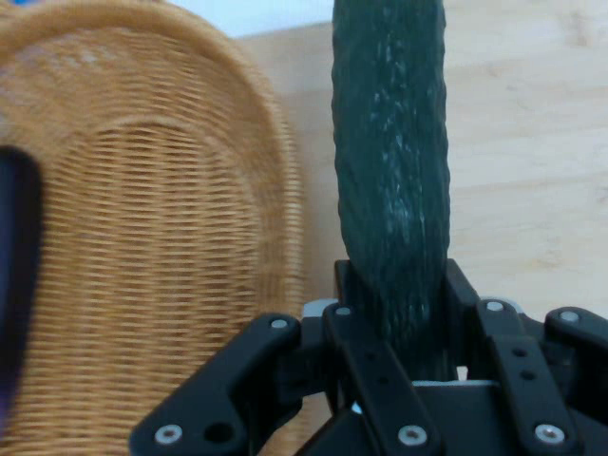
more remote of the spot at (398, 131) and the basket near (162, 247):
the basket near (162, 247)
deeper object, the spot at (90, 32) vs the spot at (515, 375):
the spot at (90, 32)
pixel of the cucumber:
(391, 170)
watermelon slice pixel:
not in the image
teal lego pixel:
no teal lego in view
